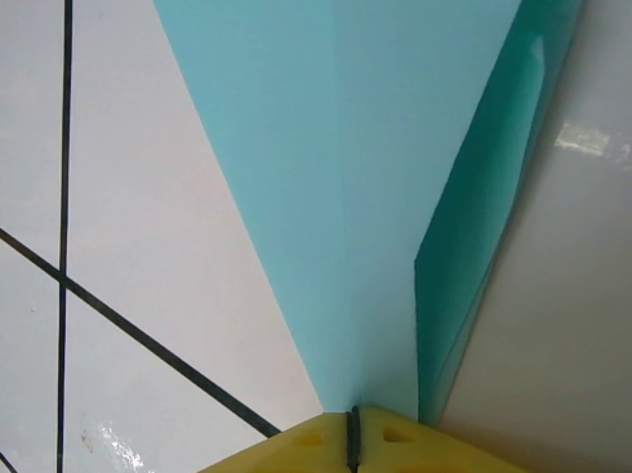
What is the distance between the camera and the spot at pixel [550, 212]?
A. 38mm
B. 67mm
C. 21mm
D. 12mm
B
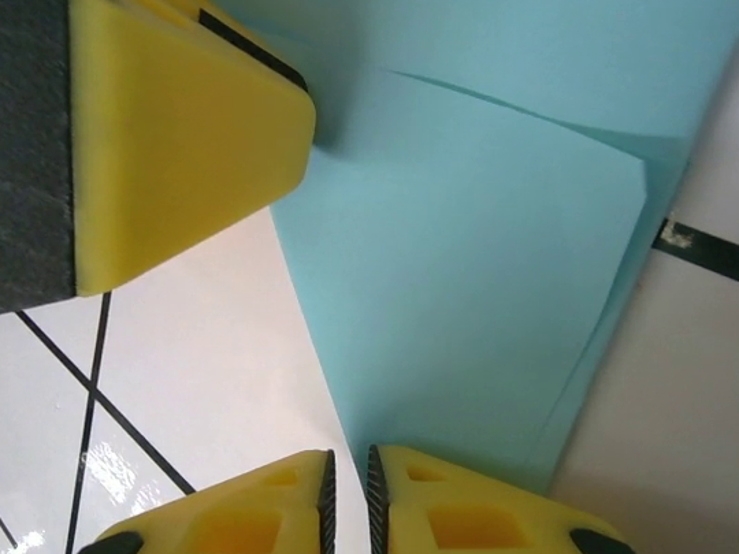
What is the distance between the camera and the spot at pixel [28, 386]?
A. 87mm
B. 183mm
B
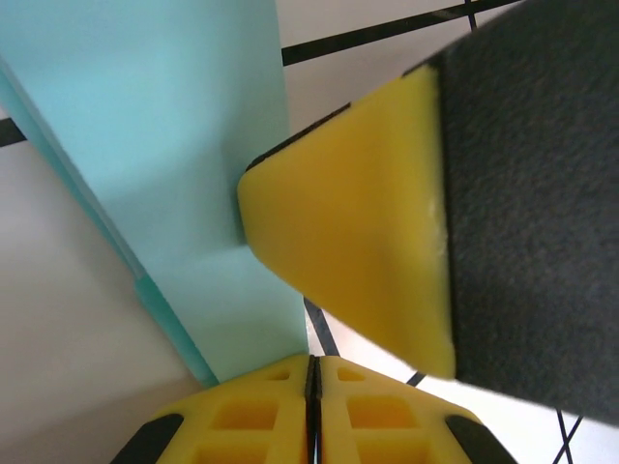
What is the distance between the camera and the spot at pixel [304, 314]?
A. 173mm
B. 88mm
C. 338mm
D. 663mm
B
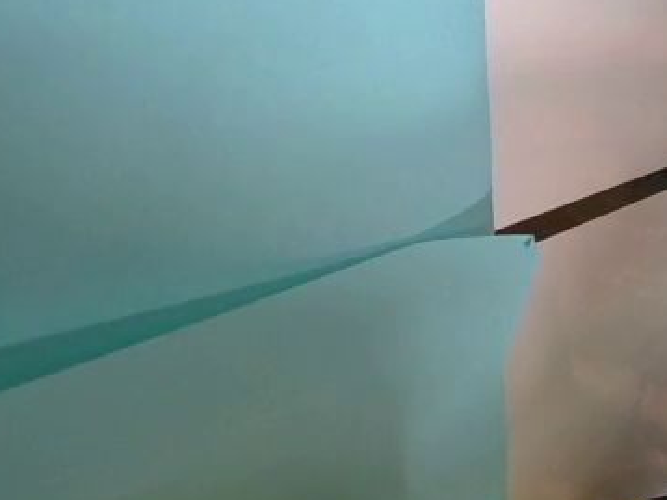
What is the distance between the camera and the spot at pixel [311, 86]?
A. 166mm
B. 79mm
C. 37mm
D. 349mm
B
